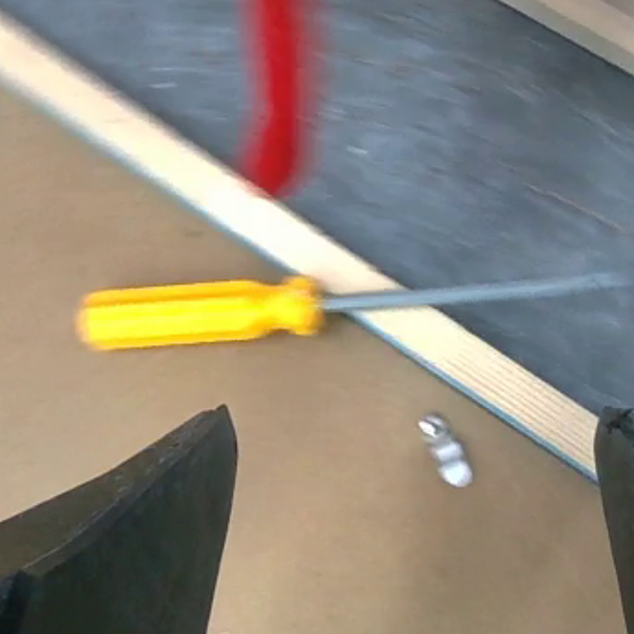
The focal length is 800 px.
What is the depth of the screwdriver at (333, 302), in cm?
24.8
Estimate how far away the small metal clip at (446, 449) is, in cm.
23.9
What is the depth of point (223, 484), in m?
0.137
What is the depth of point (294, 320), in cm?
22.8
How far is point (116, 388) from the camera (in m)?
0.240
